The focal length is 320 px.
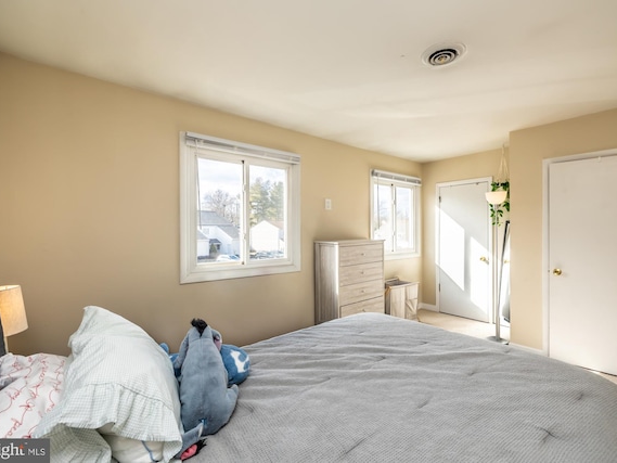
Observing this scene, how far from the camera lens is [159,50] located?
201 cm

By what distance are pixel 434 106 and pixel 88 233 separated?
9.64ft

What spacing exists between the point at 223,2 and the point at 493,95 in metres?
2.15

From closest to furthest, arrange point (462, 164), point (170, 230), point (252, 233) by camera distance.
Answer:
point (170, 230)
point (252, 233)
point (462, 164)

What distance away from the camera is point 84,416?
88 centimetres

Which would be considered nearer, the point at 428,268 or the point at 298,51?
the point at 298,51

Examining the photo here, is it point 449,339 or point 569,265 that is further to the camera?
point 569,265

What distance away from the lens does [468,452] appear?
3.22 ft

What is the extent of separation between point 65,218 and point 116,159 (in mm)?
538

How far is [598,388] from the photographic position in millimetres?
1350

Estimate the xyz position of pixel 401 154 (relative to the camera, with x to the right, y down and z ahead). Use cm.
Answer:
(138, -113, 464)

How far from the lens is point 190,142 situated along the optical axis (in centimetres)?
282

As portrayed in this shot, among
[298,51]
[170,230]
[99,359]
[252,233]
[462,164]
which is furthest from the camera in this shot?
[462,164]

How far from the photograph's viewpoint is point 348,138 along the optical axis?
3837 millimetres

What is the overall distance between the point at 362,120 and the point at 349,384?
254 cm

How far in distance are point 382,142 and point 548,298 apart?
99.2 inches

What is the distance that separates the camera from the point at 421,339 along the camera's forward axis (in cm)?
201

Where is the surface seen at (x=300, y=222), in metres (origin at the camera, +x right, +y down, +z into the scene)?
(-0.08, -0.10, 3.60)

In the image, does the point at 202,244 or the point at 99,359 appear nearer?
the point at 99,359

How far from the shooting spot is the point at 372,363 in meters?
1.69

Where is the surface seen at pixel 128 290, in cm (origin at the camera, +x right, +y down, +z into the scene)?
(-137, 45, 251)

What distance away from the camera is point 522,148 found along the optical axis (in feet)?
11.1

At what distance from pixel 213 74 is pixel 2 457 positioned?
2227 mm
